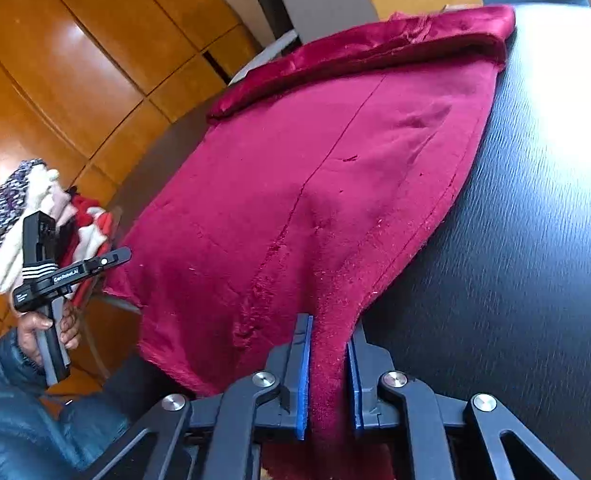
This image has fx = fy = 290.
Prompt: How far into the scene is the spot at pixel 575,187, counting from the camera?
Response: 95 millimetres

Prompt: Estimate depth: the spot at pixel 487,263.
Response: 110 millimetres

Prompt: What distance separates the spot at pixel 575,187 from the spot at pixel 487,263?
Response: 69 millimetres

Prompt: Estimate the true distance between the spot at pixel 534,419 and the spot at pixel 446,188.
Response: 109 millimetres

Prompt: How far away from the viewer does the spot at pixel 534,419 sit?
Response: 62 millimetres

